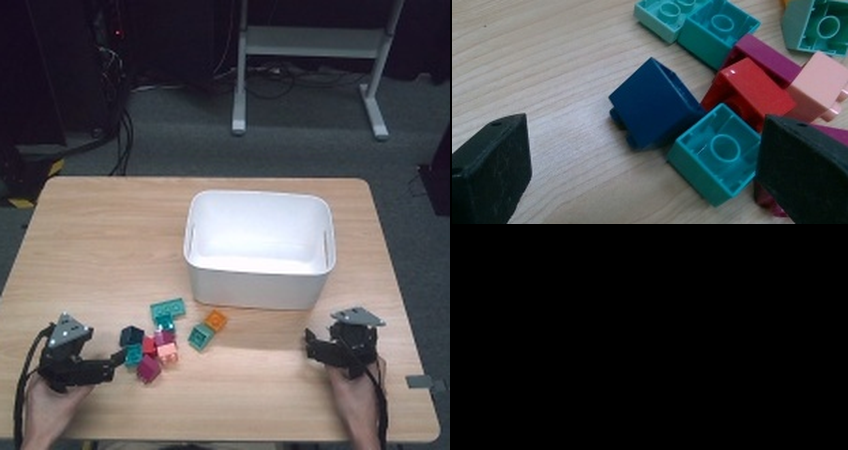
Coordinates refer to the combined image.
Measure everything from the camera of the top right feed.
From the viewpoint of this photo, the upturned teal brick near x=714, y=155 is 5.1 inches away.
Relative to the camera, the navy brick near x=653, y=103 sits at a depth of 5.2 inches.
In camera coordinates, the surface at x=546, y=16 has a depth of 7.1 inches.
